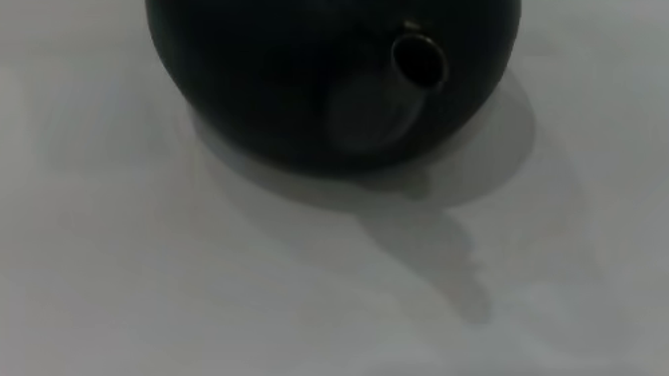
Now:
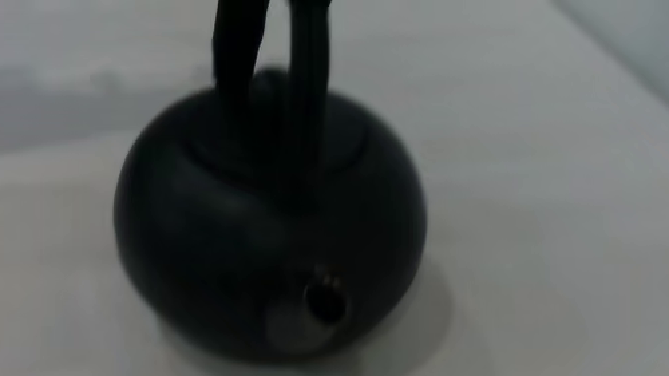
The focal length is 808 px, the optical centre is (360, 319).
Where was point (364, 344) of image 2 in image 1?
[432, 162]
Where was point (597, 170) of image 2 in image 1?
out of view
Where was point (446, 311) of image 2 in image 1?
[526, 130]
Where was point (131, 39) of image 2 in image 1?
out of view
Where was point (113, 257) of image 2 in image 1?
[143, 52]
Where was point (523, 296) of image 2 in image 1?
[615, 119]
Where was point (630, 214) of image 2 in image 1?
out of view
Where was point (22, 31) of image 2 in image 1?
out of view
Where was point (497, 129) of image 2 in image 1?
out of view
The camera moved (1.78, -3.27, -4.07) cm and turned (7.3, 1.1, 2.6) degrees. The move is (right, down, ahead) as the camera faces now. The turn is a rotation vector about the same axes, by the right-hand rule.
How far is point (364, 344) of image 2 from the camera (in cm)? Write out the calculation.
Match in image 1: (432, 162)
Lens distortion: small
Corrected for the turn = (432, 162) rotated by (-7.3, -1.1, -2.6) degrees = (411, 264)
Disparity in y = 264 - 344 = -80 px
Pixels from centre = 264 - 319 = -55 px
Depth = (focal length * move down - pixels from centre * move ahead) / disparity = (808 * (-3.27) - (-55) * (-4.07)) / (-80) = (-2642.16 - 223.85) / (-80) = -2866.01 / (-80) = 35.8 cm
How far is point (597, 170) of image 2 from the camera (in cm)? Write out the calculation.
Match in image 1: out of view, so can't triangulate
Depth by eye ~ 46.3 cm
